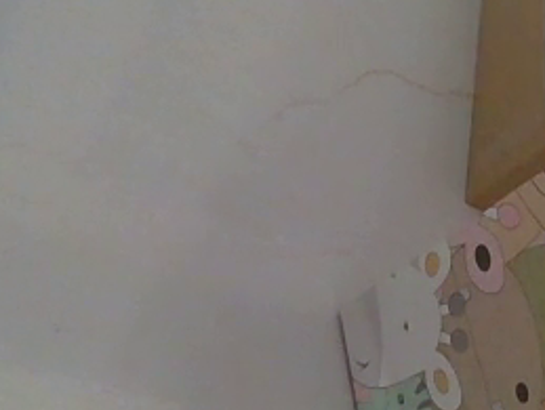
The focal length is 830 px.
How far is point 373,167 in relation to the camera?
374mm

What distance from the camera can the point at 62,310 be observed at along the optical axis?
11.29 inches

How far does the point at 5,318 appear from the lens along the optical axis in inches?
10.91

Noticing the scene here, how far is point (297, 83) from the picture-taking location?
1.236 ft

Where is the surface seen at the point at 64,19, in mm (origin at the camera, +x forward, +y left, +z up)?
(339, 83, 73)

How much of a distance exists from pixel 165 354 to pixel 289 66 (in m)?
0.150

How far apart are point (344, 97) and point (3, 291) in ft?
0.589

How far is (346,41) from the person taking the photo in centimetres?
40.1

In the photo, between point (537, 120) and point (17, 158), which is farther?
point (537, 120)

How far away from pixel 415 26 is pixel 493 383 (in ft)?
0.753

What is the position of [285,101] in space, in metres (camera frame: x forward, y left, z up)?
(0.369, -0.006, 0.044)

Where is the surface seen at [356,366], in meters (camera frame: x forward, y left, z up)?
(0.318, -0.033, -0.063)

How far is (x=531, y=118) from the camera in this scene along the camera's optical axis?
0.366 meters

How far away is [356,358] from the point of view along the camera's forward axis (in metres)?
0.318

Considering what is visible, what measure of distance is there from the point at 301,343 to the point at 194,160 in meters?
0.085

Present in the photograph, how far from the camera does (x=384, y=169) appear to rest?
1.236 ft

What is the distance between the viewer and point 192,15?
368mm

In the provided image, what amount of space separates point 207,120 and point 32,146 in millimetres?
73
